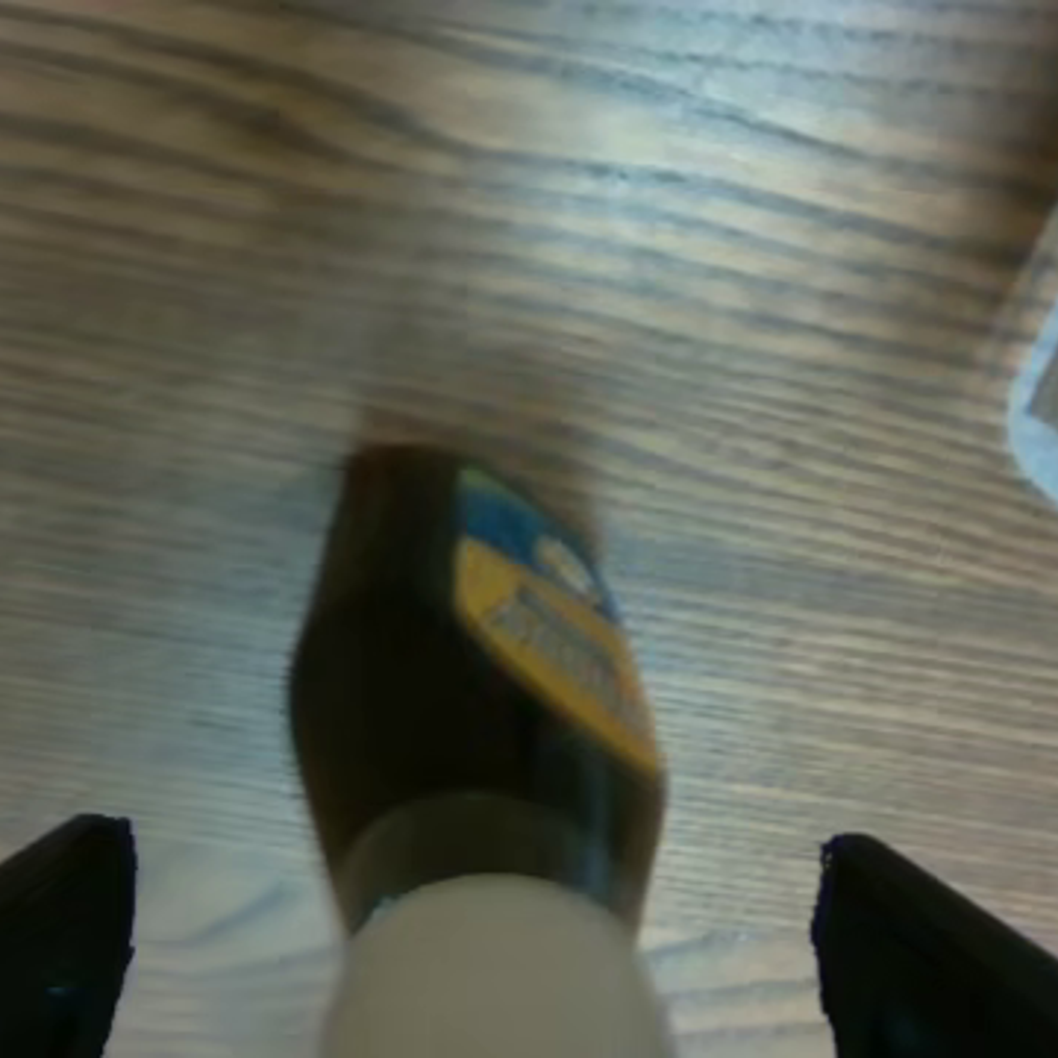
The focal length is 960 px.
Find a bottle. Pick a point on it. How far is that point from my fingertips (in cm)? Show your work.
Where the fingertips would meet: at (461, 870), depth ≈ 9.5 cm
Bottle: at (471, 718), depth ≈ 9.7 cm
Ahead = object depth - fingertip depth = 9.7 - 9.5 = 0.2 cm
Right of the fingertips ≈ 0.1 cm
Down from the fingertips ≈ -1.5 cm
Straight-line distance = √(ahead² + right² + down²) = √(0.2² + 0.1² + (-1.5)²) = 1.5 cm
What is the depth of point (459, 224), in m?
0.15
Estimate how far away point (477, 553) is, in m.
0.12
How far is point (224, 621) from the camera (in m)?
0.17
